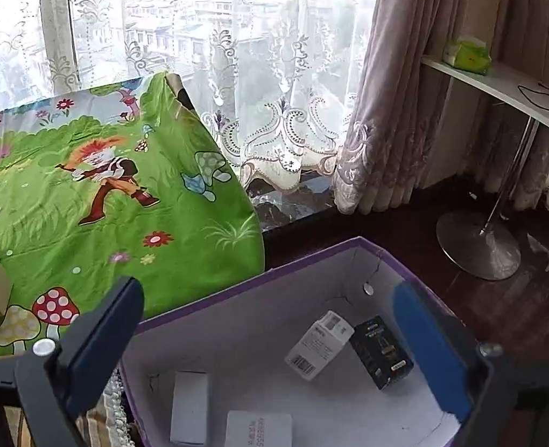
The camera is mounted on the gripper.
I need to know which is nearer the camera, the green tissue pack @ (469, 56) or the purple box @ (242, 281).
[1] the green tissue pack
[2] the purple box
[2]
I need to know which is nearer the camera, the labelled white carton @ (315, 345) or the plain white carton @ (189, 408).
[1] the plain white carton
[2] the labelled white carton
[1]
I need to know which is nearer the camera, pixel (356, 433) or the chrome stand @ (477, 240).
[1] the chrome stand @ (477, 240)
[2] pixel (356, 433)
[2]
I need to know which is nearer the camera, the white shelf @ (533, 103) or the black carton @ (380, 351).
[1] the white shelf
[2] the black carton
[2]
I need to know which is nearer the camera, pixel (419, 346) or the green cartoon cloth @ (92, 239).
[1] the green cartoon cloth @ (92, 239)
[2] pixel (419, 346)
[2]
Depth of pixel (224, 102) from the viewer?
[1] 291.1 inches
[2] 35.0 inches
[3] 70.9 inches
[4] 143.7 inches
[2]
